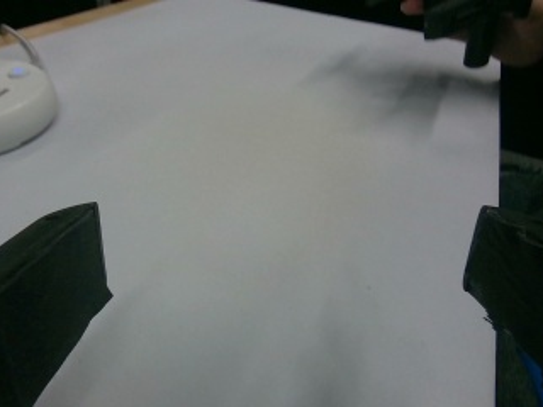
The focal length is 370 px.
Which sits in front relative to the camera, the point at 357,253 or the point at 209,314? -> The point at 209,314
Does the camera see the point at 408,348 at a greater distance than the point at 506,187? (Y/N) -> N
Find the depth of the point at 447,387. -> 16 cm
